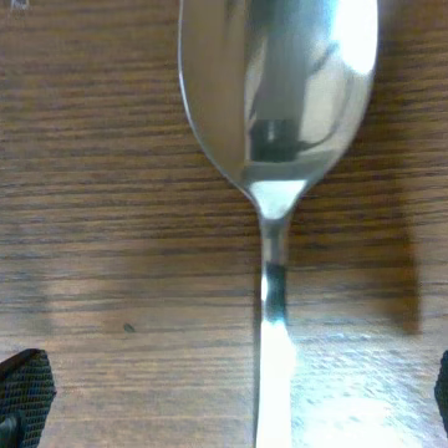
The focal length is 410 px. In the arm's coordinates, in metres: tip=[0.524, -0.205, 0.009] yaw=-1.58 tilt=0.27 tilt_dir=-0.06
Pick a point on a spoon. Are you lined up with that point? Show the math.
Spoon: pixel (278, 55)
Where the gripper would land: (239, 344)
Offset right in the image ≈ 0.007 m
Offset up in the image ≈ 0.069 m
Image right, in the arm's axes = (cos(yaw), sin(yaw)) = (cos(-1.58), sin(-1.58)) = (-0.009, -1.000)
Image up, in the arm's axes = (-sin(yaw), cos(yaw)) = (1.000, -0.009)
Move = offset right * image right + offset up * image up = 0.007 * (-0.009, -1.000) + 0.069 * (1.000, -0.009) = (0.069, -0.008) m
Goal = tip + move = (0.524, -0.205) + (0.069, -0.008) = (0.593, -0.213) m
Length of the move = sqrt(0.069^2 + (-0.008)^2) = 0.069 m
Lined up (within 0.02 m)? 0.069 >= 0.02, so no
